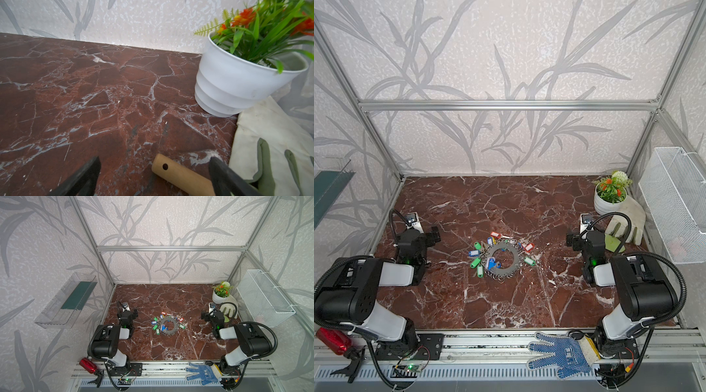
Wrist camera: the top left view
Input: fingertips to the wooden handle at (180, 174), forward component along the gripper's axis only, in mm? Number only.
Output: 18
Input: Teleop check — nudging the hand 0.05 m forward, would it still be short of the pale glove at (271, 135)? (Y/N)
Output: Y
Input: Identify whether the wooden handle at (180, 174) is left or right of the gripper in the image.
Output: right
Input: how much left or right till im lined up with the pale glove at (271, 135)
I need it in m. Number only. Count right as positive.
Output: +0.206
